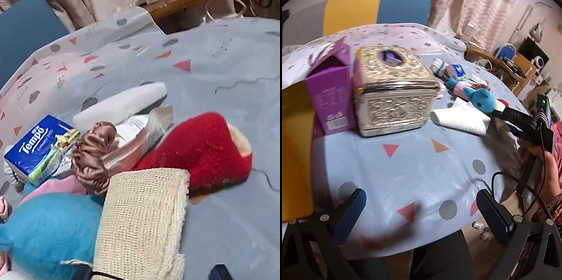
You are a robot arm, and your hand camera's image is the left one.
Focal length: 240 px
Q: Order the point at (129, 113) and the beige woven cloth roll near (140, 240) by distance to the camera: which is closest? Reply in plain English.
A: That would be the beige woven cloth roll near (140, 240).
Q: Say which is more distant from the camera: the blue plush toy near (50, 232) or the white flat pack near (121, 105). Reply in plain English.
A: Farther: the white flat pack
Q: Could you tell me how far apart the Tempo tissue pack near (40, 152) and the point at (78, 155) really are? A rough figure will do. Reply in plain English.
A: ~8 centimetres
Q: The brown scrunchie near (95, 156) or the Tempo tissue pack near (40, 152): which one is farther away from the camera? Reply in plain English.
A: The Tempo tissue pack is further.
Q: Please compute the straight-line distance between the beige woven cloth roll near (140, 240) and the white flat pack near (121, 105). A rough figure will do. Reply in plain English.
A: About 14 centimetres apart.
Q: Guess how far the point at (56, 9) is from the lens. A rough figure will do. Reply in plain English.
A: Approximately 86 centimetres.
